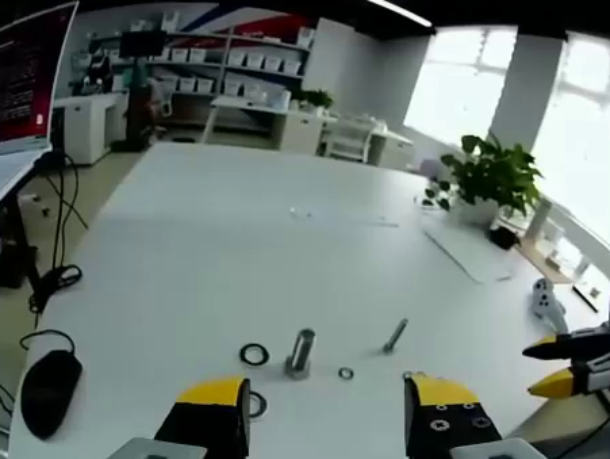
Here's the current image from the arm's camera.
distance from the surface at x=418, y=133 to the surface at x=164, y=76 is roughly 4.6 m
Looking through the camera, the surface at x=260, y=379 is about 0.3 m away.
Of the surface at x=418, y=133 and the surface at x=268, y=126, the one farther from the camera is the surface at x=268, y=126.
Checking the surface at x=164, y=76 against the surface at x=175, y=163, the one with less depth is the surface at x=175, y=163.
